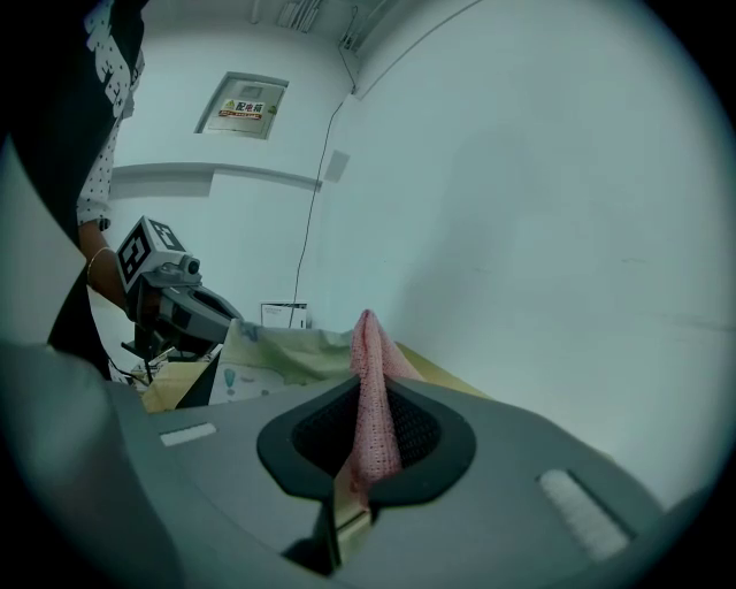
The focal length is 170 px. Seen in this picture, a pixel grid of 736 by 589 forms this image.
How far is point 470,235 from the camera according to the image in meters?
0.34

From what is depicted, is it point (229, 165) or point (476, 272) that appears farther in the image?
point (229, 165)

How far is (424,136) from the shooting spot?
435mm

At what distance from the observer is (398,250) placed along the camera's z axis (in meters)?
0.55

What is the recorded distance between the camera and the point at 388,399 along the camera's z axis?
9.1cm

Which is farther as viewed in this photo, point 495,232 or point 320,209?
point 320,209

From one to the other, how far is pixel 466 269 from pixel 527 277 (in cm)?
13.0

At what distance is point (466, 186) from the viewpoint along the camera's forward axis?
344 millimetres

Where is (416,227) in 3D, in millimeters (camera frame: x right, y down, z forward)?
(136, -185, 483)

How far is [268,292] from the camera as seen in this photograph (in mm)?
999

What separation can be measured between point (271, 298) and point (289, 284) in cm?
14.2

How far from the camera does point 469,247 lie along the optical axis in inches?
13.70

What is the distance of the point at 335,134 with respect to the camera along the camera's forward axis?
0.89 metres

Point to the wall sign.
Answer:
(244,107)

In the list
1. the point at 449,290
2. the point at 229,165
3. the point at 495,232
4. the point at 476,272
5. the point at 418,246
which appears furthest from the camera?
the point at 229,165

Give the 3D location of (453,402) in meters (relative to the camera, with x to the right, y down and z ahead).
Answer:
(0.039, 0.052, 0.068)

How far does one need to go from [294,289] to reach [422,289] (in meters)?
0.88

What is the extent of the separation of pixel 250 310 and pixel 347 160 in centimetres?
111.3
